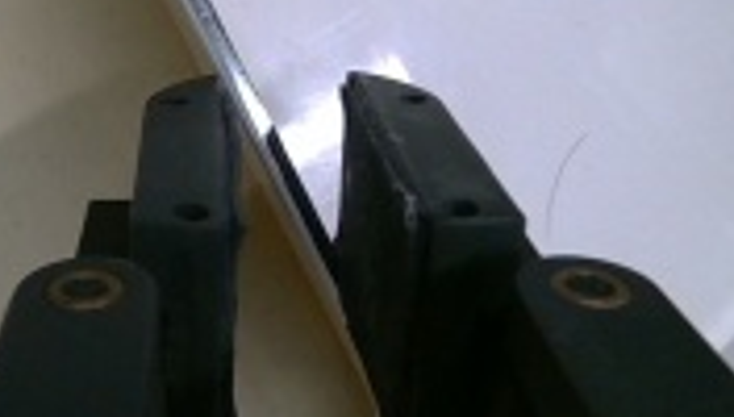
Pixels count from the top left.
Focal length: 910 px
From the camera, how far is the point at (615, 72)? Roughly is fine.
Approximately 0.16 metres.

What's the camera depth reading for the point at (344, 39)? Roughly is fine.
Approximately 0.13 metres.

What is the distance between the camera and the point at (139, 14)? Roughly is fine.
Approximately 0.13 metres.

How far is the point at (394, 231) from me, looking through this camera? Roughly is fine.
Approximately 0.08 metres.

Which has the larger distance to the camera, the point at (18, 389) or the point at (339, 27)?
The point at (339, 27).

